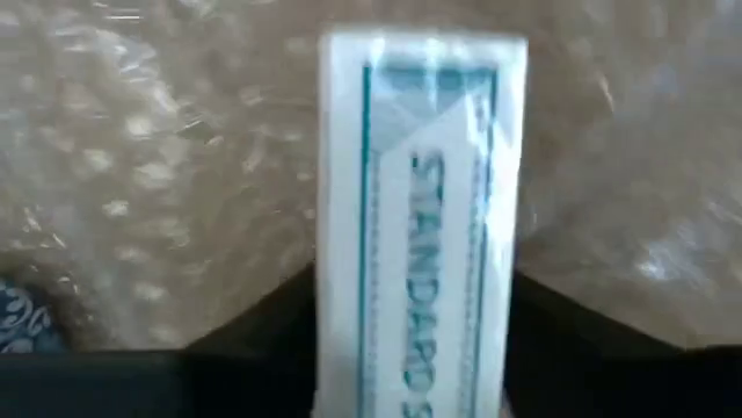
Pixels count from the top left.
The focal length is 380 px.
<question>Please tell me if, in the camera image, the end effector must shift up or down to be aimed at the small white packet at (423, 221).
[A] down [B] up</question>
<answer>[B] up</answer>
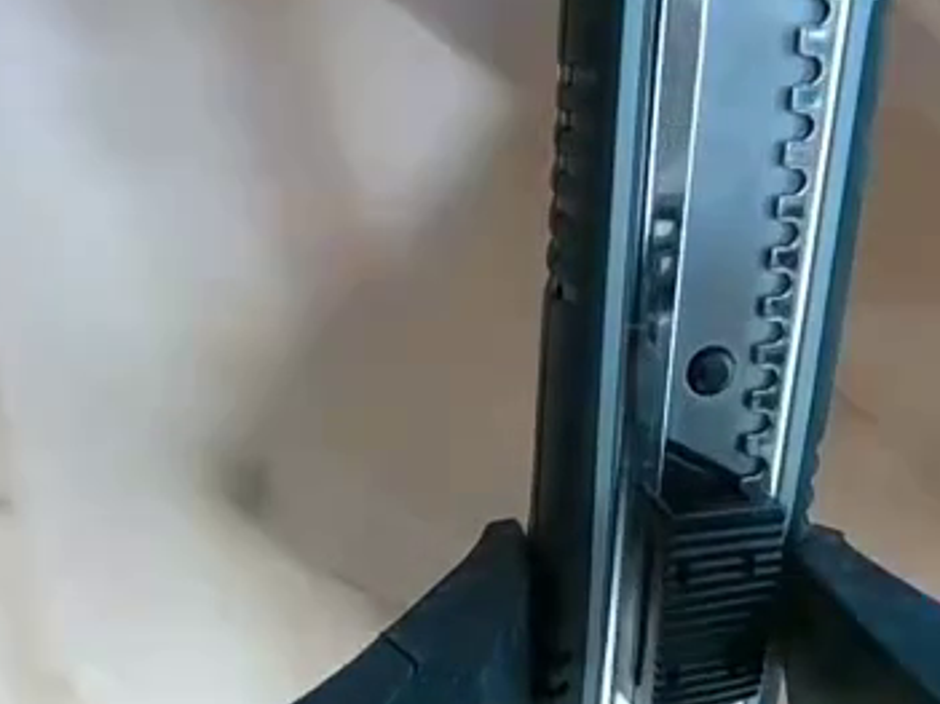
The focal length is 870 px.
<question>Please tell me if, in the camera image, the end effector must shift up or down to be aimed at the utility knife at (700, 338).
[A] up [B] down</question>
<answer>[A] up</answer>
